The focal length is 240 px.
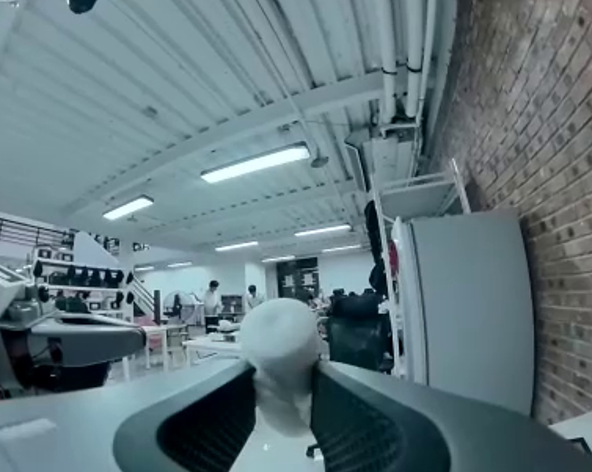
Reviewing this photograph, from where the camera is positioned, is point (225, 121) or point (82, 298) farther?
point (82, 298)

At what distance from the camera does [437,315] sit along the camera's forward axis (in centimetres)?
87.4

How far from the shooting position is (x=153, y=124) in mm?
2078

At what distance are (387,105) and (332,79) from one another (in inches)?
21.32

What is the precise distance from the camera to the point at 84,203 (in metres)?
3.08

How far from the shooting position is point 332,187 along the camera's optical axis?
3719 mm

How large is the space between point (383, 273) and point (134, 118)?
264.4 centimetres

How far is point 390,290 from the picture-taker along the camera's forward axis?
1.43 m

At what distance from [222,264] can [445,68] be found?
443.2 centimetres

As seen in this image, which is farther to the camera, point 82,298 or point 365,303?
point 82,298

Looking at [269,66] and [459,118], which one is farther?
[269,66]

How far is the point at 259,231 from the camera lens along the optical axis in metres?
4.52

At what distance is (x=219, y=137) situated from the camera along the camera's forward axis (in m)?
2.22

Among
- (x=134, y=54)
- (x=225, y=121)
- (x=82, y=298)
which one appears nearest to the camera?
(x=134, y=54)

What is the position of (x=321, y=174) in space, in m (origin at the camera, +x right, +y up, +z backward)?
(0.373, 0.906, -3.438)

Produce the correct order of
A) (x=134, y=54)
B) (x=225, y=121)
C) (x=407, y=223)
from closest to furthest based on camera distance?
(x=407, y=223), (x=134, y=54), (x=225, y=121)

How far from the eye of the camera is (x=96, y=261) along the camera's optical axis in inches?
150.51

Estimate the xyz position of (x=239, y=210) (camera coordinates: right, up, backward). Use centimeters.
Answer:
(-100.5, 45.3, -412.4)

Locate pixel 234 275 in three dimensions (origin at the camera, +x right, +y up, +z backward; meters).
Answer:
(-1.192, -0.764, -4.457)

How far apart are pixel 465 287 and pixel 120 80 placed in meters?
2.73

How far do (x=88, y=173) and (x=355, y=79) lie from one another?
3.48 meters

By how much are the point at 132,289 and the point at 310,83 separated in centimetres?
511.1

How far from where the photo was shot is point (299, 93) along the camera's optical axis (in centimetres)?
195.1
